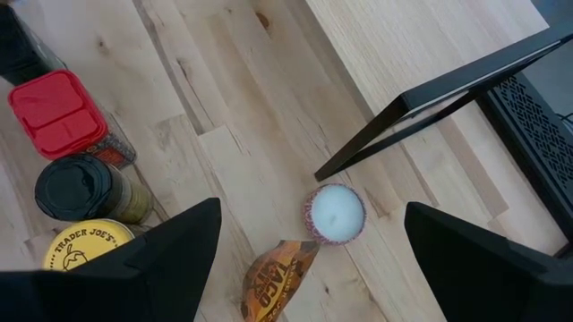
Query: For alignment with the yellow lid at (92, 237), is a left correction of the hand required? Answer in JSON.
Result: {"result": true}
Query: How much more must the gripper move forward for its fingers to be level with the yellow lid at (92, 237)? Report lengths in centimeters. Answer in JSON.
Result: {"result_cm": 5.1}
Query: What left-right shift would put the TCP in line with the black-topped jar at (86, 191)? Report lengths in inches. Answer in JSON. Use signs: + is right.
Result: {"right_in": -5.5}
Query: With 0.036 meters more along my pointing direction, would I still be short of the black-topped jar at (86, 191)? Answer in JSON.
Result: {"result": true}
